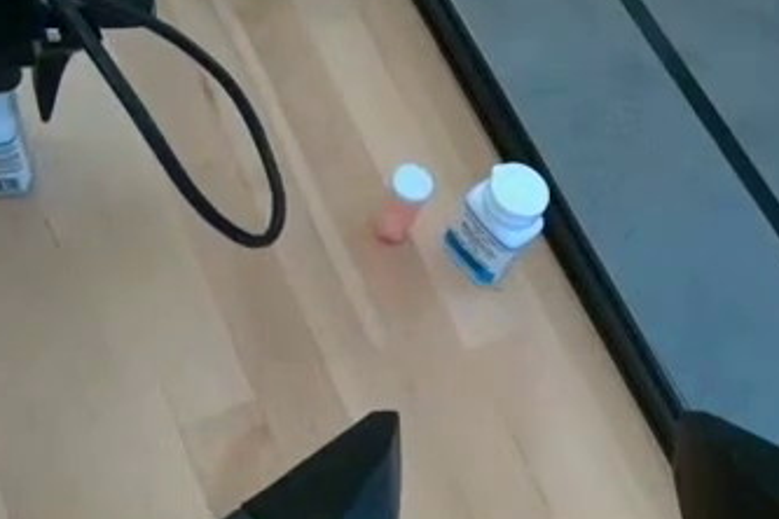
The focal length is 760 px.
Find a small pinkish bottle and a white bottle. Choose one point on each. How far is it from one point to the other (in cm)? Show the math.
Small pinkish bottle: pixel (412, 183), depth ~ 47.9 cm
White bottle: pixel (499, 225), depth ~ 47.9 cm
Offset across the image ~ 6.0 cm
Depth offset = 47.9 - 47.9 = 0.0 cm
Straight-line distance = sqrt(offset across the image**2 + depth offset**2) = sqrt(6.0**2 + 0.0**2) = 6.0 cm
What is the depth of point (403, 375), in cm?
49.2
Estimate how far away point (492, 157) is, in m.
0.588
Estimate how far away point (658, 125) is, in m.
1.877
